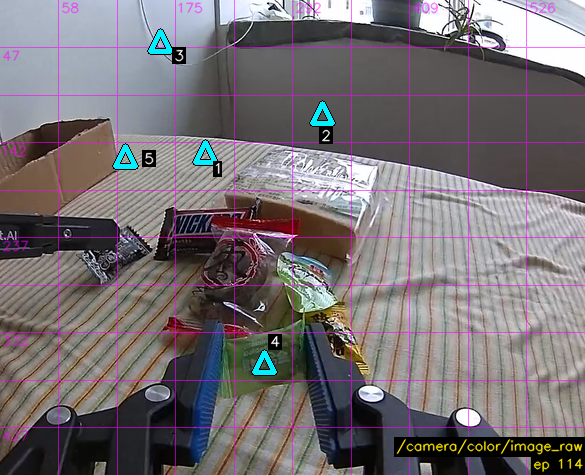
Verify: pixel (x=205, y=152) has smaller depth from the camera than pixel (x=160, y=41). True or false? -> True.
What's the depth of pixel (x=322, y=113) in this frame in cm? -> Approx. 75.8 cm.
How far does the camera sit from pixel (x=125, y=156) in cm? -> Approx. 38.1 cm.
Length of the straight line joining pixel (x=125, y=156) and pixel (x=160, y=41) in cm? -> Approx. 35.2 cm.
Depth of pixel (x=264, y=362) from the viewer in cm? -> Approx. 11.1 cm.
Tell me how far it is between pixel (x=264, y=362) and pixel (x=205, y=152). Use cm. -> Approx. 32.3 cm.
